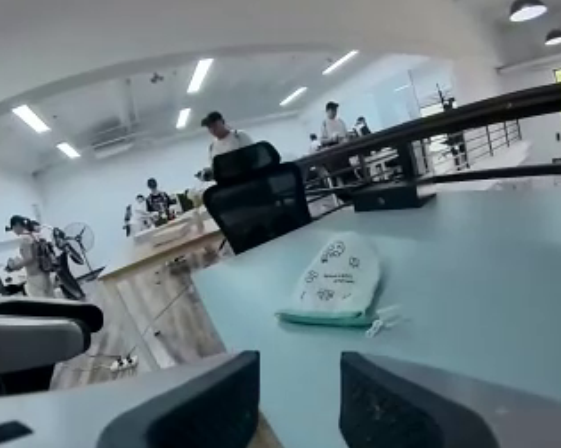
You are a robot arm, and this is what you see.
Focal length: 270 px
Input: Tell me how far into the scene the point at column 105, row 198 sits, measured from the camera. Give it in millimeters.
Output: roughly 4769 millimeters
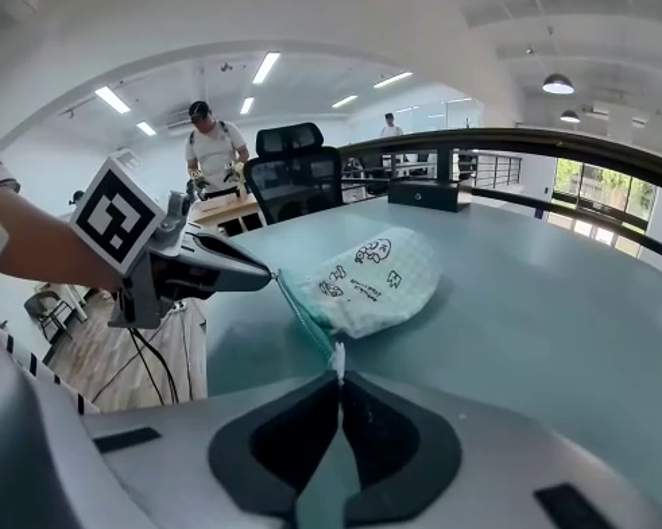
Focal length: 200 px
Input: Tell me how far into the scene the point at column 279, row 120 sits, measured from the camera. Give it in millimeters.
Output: roughly 4417 millimeters
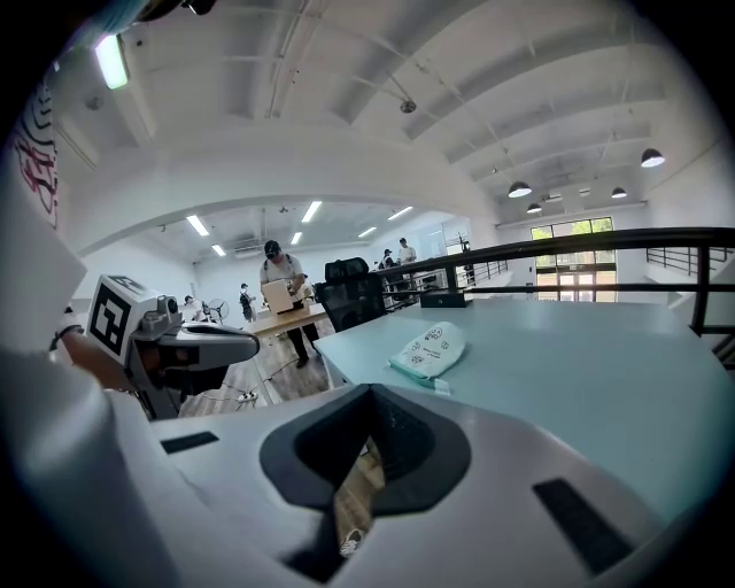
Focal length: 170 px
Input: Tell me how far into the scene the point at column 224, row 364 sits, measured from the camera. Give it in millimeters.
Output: roughly 143 millimeters
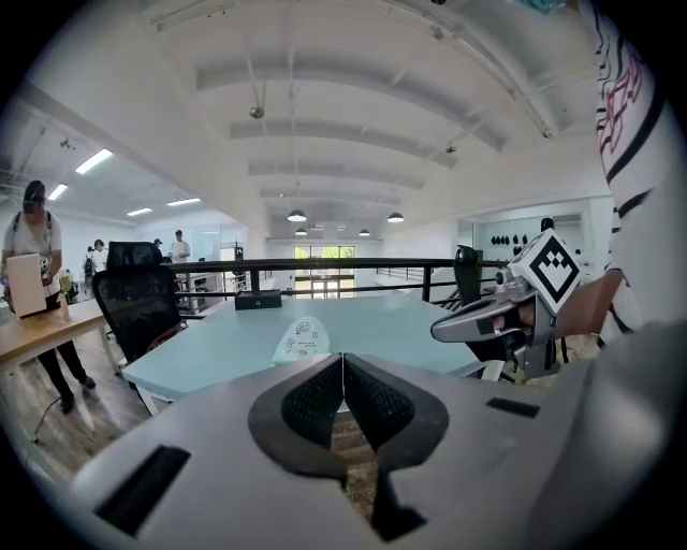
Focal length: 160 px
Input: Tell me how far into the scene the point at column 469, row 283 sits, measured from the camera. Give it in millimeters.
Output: roughly 1196 millimeters
